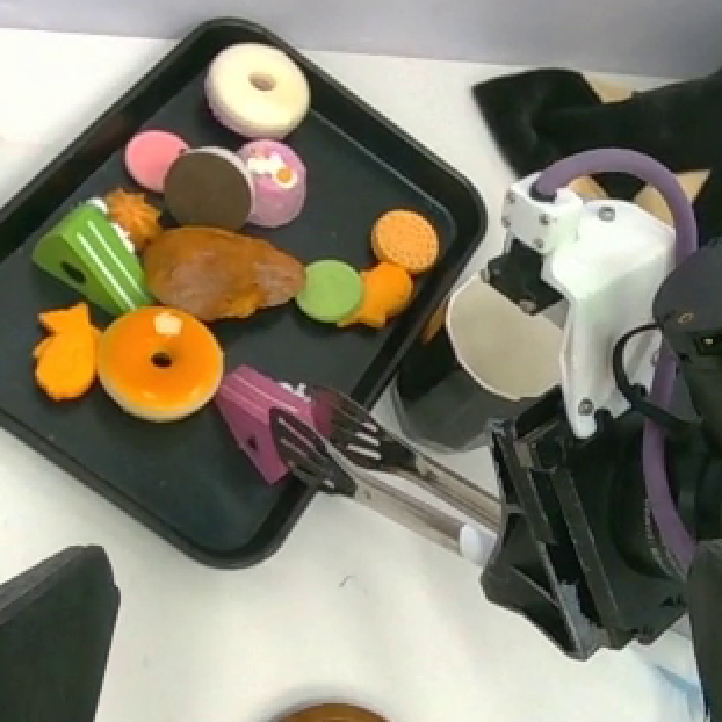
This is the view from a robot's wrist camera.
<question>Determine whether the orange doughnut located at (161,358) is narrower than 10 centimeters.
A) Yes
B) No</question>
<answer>A</answer>
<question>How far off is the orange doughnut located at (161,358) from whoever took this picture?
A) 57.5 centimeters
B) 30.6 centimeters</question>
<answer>A</answer>
